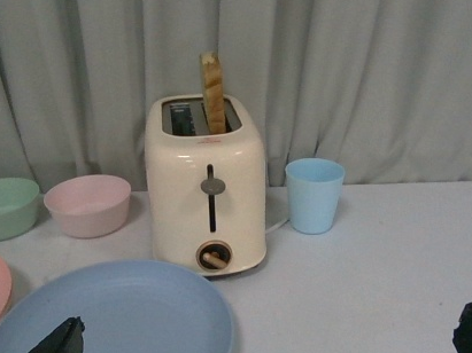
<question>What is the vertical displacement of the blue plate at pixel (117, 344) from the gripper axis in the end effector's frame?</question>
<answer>Down 261 millimetres.</answer>
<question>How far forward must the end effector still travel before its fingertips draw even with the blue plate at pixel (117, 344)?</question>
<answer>248 millimetres.</answer>
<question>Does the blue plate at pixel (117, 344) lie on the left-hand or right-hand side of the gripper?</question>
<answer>Left.</answer>
